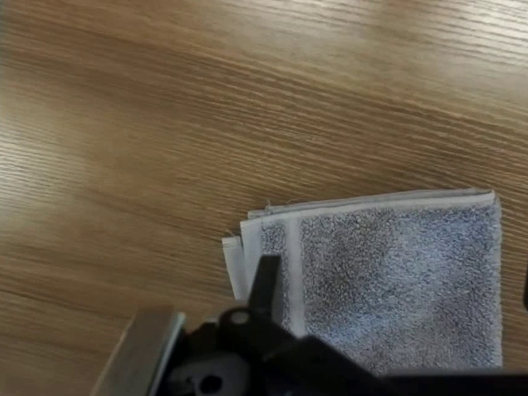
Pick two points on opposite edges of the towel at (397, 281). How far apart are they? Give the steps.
Real size ≈ 18.8 cm
Edge pixels: (233, 291), (500, 276)
Size in the image = √((500 − 233)² + (291 − 276)²) = 267 px
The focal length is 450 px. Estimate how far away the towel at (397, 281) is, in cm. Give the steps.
Distance from the camera = focal length × real size ÷ size in the image = 450 × 18.8 ÷ 267 = 31.7 cm
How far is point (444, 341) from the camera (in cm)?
32.2
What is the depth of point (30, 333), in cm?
35.5
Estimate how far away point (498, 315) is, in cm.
31.7
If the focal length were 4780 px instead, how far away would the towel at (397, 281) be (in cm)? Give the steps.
Distance from the camera = focal length × real size ÷ size in the image = 4780 × 18.8 ÷ 267 = 336.6 cm
